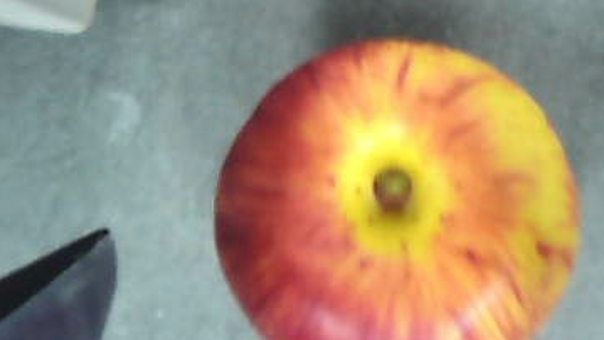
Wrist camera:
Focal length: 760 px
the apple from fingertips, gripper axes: 0.1 inches right, 0.0 inches up, 0.5 inches forward
